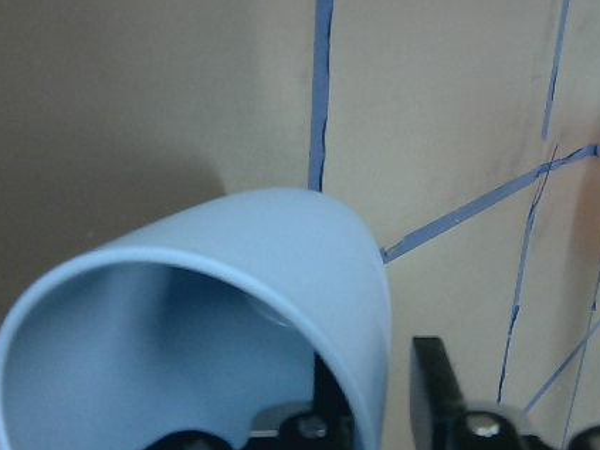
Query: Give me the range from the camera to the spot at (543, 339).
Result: 57.6 cm
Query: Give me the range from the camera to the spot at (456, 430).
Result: 11.3 cm
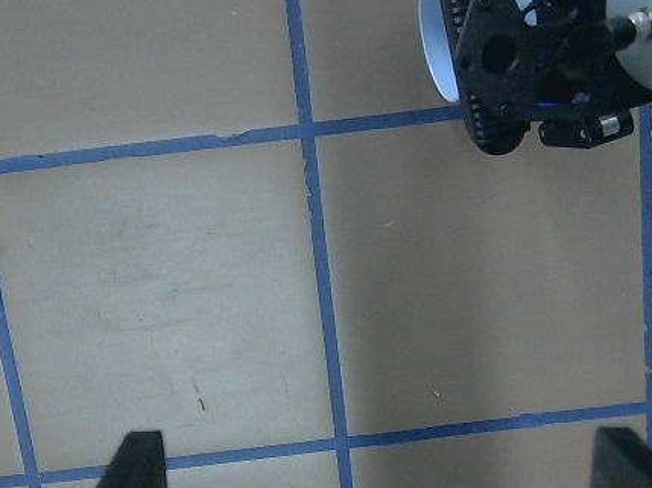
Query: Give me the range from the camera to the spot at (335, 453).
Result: 54.3 cm
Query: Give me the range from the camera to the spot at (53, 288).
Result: 51.9 cm
